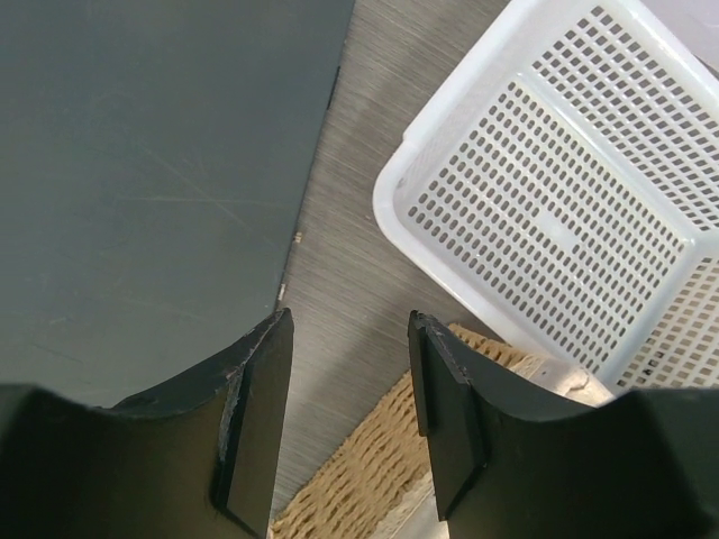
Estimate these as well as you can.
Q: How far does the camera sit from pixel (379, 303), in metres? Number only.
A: 0.408
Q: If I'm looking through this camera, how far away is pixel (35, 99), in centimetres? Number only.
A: 31.8
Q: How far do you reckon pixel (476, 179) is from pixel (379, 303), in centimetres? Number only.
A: 15.3
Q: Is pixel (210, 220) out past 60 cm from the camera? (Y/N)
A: N
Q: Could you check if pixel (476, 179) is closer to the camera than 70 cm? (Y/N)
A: Y
